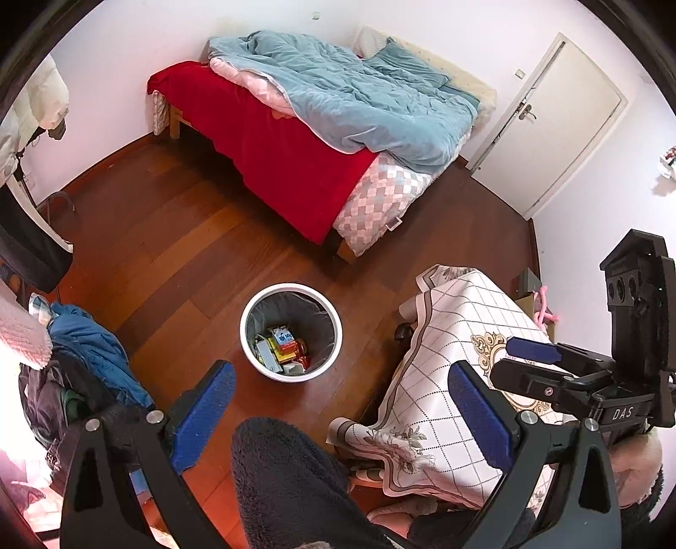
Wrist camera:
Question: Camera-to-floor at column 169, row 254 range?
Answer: The depth is 840 millimeters.

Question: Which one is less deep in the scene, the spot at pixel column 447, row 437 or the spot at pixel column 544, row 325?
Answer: The spot at pixel column 447, row 437, by the look of it.

